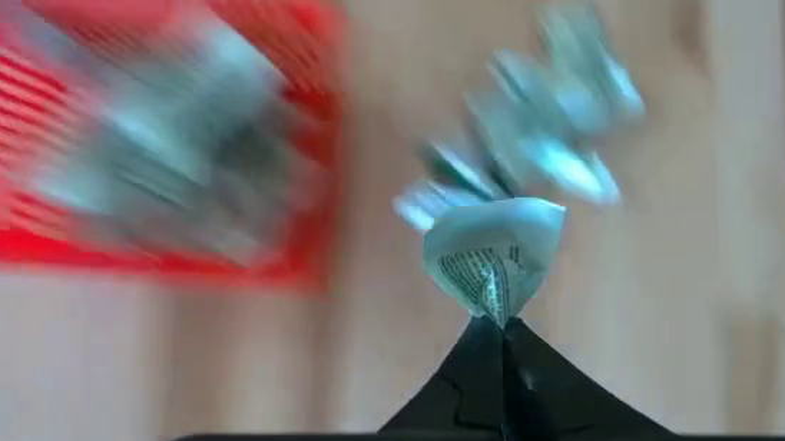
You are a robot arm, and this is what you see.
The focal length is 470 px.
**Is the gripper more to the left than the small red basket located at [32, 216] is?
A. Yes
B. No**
B.

